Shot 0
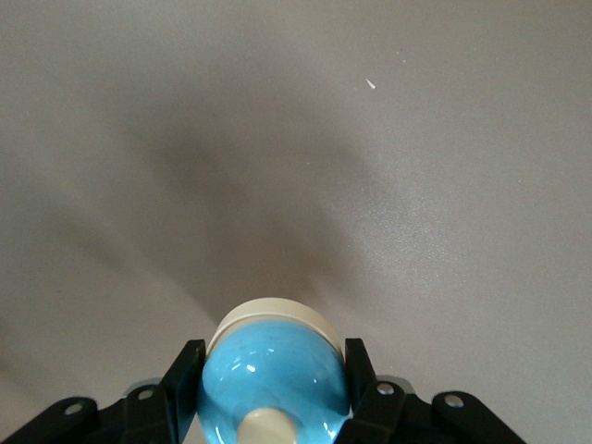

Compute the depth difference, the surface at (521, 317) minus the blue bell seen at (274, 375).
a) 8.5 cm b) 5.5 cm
a
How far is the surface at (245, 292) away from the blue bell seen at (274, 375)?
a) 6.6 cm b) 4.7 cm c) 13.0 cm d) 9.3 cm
d
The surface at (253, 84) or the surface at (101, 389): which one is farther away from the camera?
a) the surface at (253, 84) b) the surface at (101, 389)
b
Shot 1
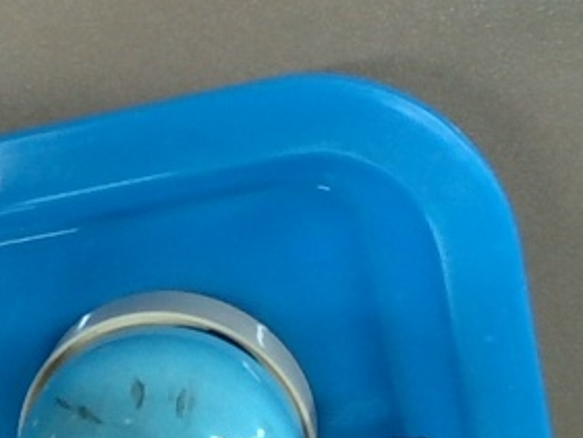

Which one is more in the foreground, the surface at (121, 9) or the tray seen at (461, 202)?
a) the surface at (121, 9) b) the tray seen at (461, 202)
b
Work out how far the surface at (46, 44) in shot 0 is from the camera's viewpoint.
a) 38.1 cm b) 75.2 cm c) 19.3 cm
c
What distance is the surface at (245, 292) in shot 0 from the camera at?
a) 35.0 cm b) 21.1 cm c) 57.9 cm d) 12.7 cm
b
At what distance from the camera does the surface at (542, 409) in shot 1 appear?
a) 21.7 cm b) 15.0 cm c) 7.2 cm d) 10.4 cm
b
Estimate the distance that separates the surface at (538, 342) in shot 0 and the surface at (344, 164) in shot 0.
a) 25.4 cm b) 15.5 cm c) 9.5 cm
b
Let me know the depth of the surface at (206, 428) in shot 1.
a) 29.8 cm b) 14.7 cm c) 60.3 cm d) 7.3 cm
b
